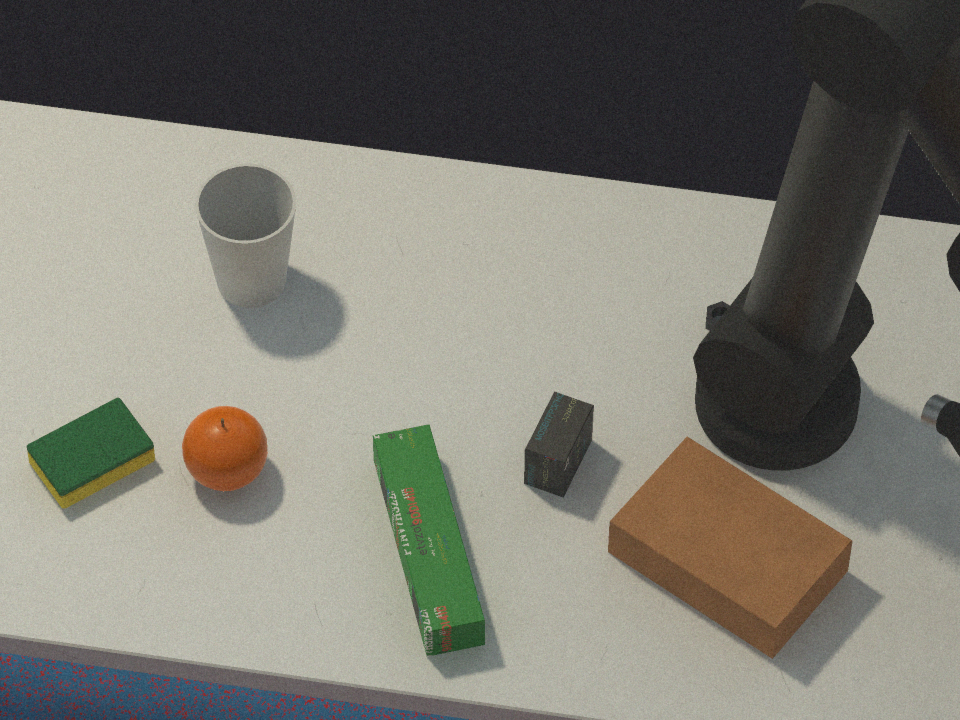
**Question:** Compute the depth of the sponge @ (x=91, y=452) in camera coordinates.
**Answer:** Around 3.36 m

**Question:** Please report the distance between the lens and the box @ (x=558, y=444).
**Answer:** Around 3.33 m

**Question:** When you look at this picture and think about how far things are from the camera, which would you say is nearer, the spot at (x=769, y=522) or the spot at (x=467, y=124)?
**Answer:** The spot at (x=769, y=522)

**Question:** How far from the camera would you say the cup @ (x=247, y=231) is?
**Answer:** Around 3.49 m

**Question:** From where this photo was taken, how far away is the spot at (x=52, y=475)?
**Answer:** Around 3.34 m

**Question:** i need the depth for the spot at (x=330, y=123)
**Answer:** Around 3.94 m

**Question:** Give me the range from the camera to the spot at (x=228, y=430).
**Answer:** Around 3.32 m

